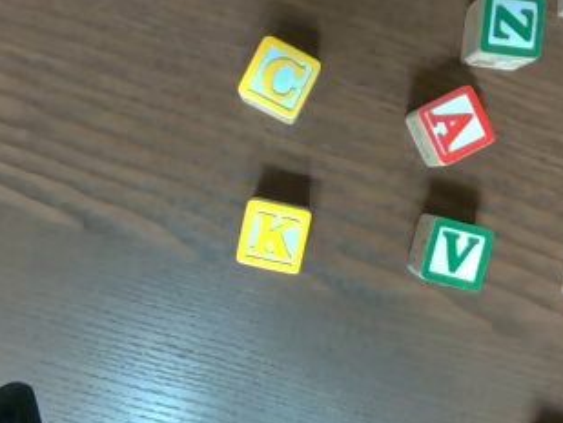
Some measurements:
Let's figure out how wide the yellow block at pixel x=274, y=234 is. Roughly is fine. 1 in
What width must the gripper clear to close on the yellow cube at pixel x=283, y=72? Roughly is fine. 1 in
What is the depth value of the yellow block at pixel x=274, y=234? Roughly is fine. 11 in
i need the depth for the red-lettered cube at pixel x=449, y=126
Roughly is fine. 11 in
